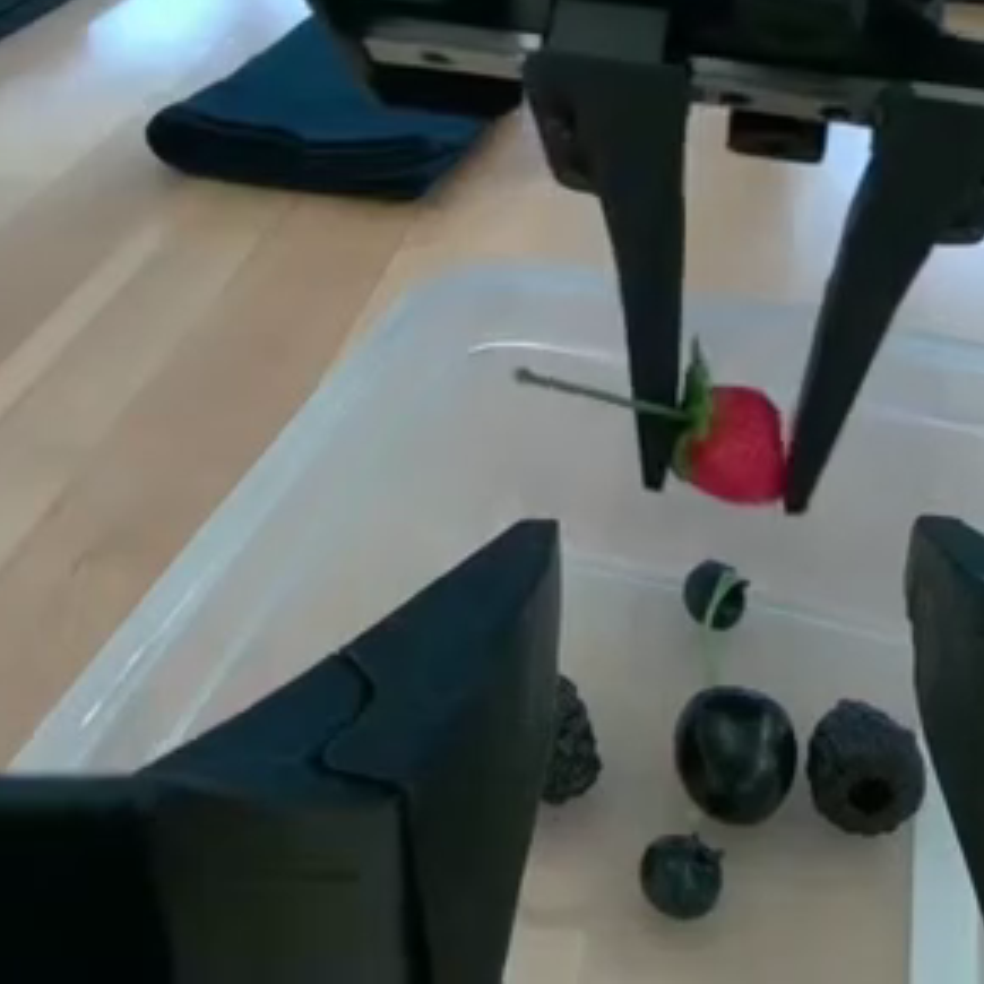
If objects were handed over in order from the top of the image to the bottom, which of the tiny dark berry @ (710, 575) or the small dark stemmed fruit @ (734, 727) would be handed over last?

the small dark stemmed fruit

If you rotated this photo by 180 degrees, would the tiny dark berry @ (710, 575) be the lower of the two, compared with the small dark stemmed fruit @ (734, 727)?

yes

Does the small dark stemmed fruit @ (734, 727) lie within pixel columns 0 to width / 2?

no

